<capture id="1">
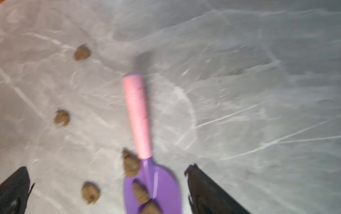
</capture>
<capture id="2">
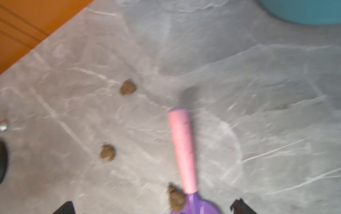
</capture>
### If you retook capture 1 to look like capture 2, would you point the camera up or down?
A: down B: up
B: up

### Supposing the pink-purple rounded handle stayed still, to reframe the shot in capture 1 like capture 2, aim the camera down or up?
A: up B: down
A: up

